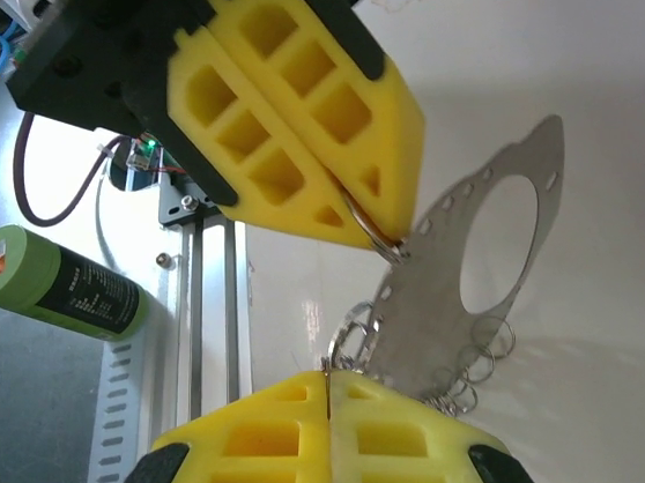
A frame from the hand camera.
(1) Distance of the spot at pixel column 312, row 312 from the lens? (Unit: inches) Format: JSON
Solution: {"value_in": 11.8}
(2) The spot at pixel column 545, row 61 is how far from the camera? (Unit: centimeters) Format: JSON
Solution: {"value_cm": 31.5}
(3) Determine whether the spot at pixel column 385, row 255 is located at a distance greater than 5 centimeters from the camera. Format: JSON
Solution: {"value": true}
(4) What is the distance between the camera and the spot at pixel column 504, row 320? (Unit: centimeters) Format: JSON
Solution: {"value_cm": 24.9}
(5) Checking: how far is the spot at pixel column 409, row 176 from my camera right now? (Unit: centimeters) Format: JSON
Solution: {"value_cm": 10.0}
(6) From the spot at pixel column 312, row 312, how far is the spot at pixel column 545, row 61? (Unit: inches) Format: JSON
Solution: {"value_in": 9.4}
